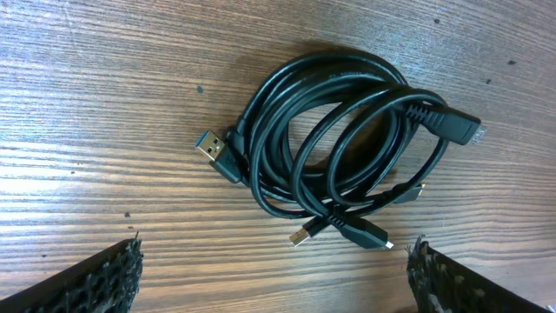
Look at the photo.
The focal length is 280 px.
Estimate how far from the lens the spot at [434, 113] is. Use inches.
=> It's 5.4 in away.
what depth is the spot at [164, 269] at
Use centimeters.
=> Estimated at 20.5 cm.
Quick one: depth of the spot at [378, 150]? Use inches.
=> 7.0 in, roughly.
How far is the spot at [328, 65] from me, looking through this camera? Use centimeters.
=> Looks like 14.6 cm.
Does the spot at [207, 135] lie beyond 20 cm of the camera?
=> No.
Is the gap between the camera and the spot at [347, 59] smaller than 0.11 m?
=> No.
